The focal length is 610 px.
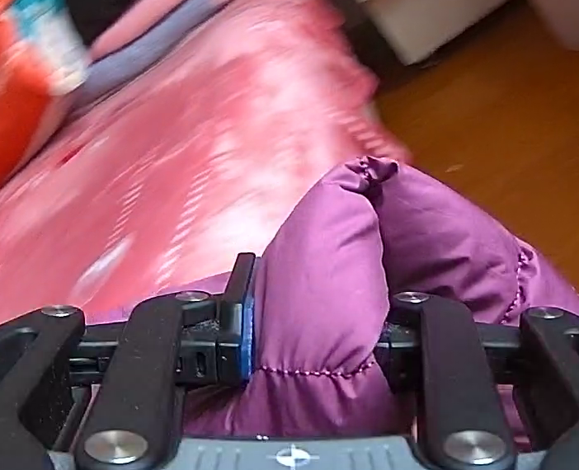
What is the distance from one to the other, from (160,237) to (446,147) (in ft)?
2.70

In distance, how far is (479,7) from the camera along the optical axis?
1.28 meters

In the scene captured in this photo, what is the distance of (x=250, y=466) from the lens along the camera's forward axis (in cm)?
6.6

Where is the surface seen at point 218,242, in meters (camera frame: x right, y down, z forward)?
(-0.054, 0.006, 0.474)

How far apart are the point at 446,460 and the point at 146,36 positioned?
4.301 ft

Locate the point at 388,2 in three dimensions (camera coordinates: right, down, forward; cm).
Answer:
(21.6, -50.3, 127.0)

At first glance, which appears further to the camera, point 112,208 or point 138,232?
point 112,208

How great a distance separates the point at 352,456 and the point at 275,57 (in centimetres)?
82.8

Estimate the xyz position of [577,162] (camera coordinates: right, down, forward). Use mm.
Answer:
(468, -107, 929)

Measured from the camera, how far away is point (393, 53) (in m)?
1.44

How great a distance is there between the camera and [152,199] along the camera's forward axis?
62.1 centimetres

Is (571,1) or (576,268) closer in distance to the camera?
(576,268)

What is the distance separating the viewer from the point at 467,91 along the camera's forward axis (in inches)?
50.77

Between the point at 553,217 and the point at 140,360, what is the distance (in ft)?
3.00

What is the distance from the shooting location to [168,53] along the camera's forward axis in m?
1.27

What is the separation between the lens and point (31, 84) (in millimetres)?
1188

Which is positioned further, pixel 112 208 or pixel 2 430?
pixel 112 208

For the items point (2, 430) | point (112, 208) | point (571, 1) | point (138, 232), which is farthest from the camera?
point (571, 1)

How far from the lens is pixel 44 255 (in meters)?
0.75

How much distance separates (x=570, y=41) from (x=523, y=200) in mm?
383

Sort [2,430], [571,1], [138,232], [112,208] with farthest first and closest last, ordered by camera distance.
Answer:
[571,1] > [112,208] > [138,232] > [2,430]

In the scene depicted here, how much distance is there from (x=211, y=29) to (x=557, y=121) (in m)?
0.67

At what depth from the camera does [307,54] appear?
2.990 feet
